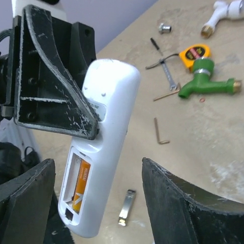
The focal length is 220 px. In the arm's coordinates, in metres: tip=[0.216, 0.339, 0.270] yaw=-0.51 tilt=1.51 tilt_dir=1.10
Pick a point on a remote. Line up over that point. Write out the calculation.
Remote: at (109, 112)
Spot straight below the gripper: (106, 171)
Error right in the image ≈ 0.018 m
Error up in the image ≈ 0.026 m
Image right, in the arm's axes = (cos(yaw), sin(yaw)) = (cos(-0.51), sin(-0.51)) = (0.873, -0.488)
Image up, in the arm's axes = (-sin(yaw), cos(yaw)) = (0.488, 0.873)
Move = error right · image right + error up · image up = 0.018 · (0.873, -0.488) + 0.026 · (0.488, 0.873) = (0.028, 0.014) m
Goal = tip + move = (0.216, 0.339) + (0.028, 0.014) = (0.244, 0.353) m
Length of the move = √(0.028² + 0.014²) = 0.031 m
Lined up already (within 0.02 m)? 0.031 ≥ 0.02, so no
